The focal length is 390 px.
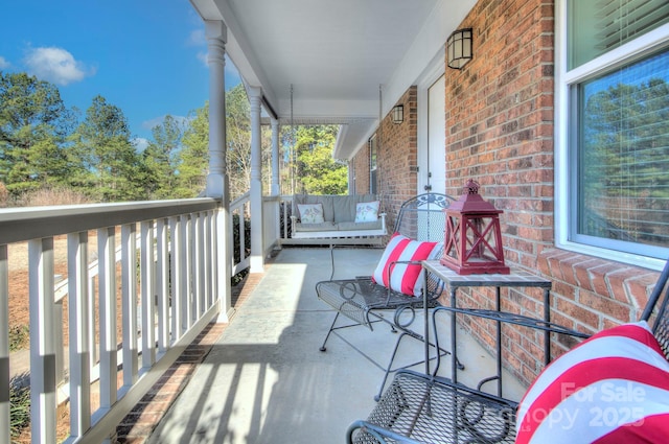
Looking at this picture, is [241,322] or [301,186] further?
[301,186]

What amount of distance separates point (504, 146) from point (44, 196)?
17.6 ft

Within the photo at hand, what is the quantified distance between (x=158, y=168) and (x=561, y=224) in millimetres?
11171

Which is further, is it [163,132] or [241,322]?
[163,132]

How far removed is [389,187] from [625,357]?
525 centimetres

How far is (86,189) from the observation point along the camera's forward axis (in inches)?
277

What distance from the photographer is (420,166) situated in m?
4.41

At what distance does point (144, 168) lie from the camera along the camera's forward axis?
10109mm

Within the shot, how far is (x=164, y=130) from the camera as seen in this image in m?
13.1

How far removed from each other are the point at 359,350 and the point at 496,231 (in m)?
1.10

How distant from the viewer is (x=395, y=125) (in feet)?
17.6

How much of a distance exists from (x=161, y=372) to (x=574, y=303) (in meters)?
1.88

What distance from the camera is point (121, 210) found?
154cm

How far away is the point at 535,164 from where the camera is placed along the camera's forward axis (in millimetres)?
1774

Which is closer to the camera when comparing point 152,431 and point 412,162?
point 152,431

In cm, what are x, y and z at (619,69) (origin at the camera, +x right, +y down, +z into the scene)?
(102, -54, 140)

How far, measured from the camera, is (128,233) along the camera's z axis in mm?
1616

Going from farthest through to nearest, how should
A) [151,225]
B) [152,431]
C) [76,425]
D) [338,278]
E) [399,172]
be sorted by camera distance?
[399,172] > [338,278] > [151,225] > [152,431] > [76,425]

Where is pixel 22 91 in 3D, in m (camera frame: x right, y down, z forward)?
(-4.39, -1.84, 5.49)

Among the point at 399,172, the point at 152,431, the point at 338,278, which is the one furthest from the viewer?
the point at 399,172

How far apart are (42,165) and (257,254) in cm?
411

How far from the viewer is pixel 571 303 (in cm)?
154

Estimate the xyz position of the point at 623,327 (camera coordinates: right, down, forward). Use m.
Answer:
(0.57, 0.21, 0.78)
